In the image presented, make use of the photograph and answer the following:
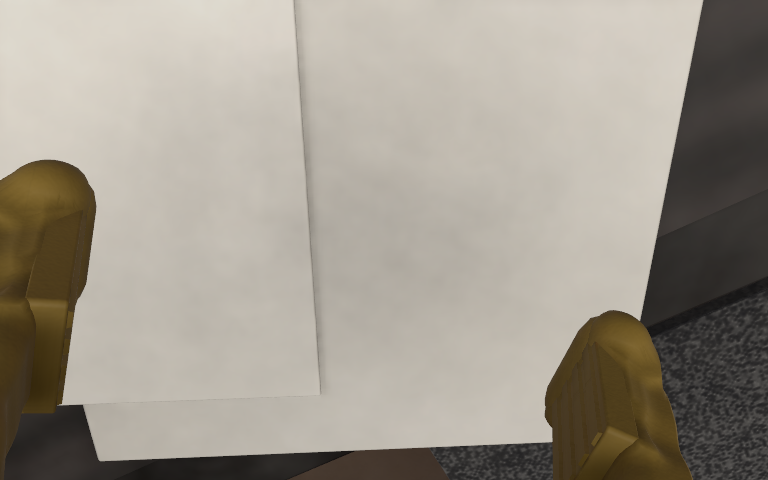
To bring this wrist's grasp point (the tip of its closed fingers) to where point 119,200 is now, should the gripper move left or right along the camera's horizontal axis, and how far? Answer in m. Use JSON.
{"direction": "left", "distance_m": 0.080}

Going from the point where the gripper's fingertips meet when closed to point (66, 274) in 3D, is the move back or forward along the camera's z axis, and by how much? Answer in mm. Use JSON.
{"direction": "back", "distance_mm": 40}

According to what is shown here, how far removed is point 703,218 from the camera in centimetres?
23.0

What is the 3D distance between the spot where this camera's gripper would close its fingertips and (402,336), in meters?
0.112

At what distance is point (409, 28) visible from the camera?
193 millimetres

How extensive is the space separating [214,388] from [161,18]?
137 millimetres

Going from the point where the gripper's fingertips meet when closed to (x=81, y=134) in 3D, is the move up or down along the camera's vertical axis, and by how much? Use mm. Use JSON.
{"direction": "up", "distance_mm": 45}

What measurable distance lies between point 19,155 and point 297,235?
0.092 m

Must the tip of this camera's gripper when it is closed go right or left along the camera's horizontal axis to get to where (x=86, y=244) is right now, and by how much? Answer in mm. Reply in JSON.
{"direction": "left", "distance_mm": 47}

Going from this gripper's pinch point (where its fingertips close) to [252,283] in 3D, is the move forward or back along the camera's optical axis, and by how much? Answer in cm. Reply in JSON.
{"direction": "forward", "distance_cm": 9.3}

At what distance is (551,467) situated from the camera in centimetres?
58.4

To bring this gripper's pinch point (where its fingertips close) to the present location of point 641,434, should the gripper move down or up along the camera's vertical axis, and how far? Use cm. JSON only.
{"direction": "down", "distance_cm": 2.1}

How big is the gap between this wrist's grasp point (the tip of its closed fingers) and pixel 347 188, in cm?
8.6

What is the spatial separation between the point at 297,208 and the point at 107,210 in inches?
2.50

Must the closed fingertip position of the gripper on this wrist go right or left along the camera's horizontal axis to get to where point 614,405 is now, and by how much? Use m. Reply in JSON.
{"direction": "right", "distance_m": 0.049}

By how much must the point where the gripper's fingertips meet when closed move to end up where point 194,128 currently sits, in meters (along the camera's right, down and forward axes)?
(-0.052, -0.047, 0.067)

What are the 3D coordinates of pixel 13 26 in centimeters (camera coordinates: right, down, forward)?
(-10.9, -6.3, 18.6)

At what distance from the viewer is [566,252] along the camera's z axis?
23.0 cm

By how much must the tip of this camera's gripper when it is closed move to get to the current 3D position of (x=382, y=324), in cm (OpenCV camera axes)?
(0.8, 2.0, 10.5)

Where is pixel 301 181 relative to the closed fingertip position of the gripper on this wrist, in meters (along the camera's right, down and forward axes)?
(-0.019, -0.031, 0.076)
